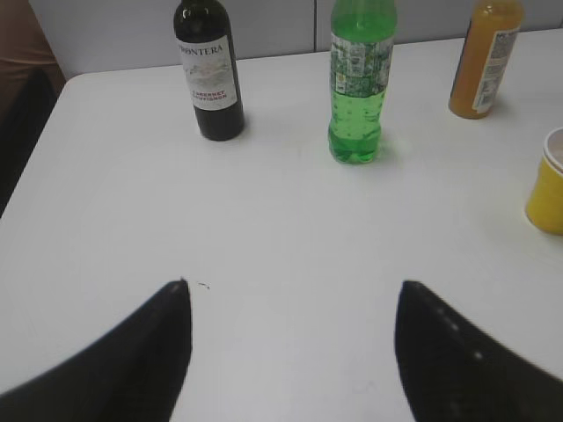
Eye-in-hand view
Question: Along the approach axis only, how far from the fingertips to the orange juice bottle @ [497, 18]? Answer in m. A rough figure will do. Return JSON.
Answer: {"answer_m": 0.37}

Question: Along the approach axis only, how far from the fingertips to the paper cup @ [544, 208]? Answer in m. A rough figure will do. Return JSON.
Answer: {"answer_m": 0.27}

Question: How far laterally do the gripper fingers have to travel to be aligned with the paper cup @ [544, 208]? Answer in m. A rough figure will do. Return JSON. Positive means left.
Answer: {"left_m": -0.24}

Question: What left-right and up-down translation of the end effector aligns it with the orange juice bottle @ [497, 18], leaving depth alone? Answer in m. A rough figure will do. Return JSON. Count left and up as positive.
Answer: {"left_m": -0.21, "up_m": 0.09}

